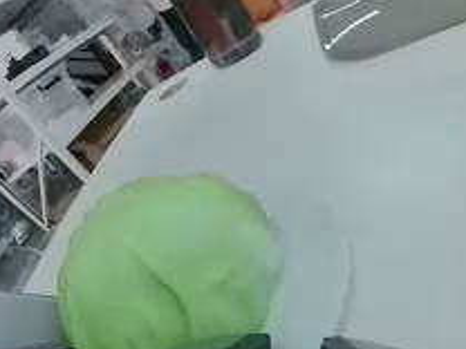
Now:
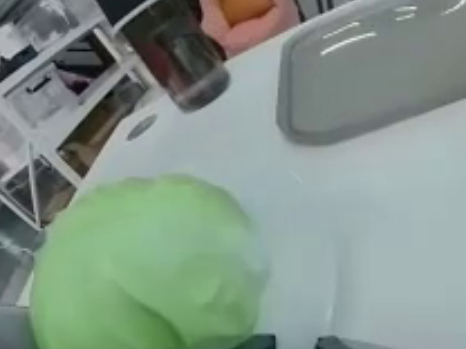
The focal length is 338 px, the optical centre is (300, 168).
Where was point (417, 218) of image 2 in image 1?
[463, 87]
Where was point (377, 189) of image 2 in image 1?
[422, 76]
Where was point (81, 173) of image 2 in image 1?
[89, 169]
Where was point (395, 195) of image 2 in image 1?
[439, 77]
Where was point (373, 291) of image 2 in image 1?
[435, 136]
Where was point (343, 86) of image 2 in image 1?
[376, 24]
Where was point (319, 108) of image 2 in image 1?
[356, 40]
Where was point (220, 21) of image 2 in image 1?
hidden
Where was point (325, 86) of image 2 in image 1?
[359, 26]
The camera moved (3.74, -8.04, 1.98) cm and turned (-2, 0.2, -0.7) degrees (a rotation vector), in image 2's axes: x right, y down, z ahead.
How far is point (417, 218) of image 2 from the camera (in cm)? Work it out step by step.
In image 1: (463, 87)
Lens distortion: too large to triangulate
Depth by eye ≈ 16.9 cm
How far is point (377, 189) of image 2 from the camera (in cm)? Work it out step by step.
In image 1: (422, 76)
Lens distortion: too large to triangulate
Depth by eye ≈ 19.5 cm
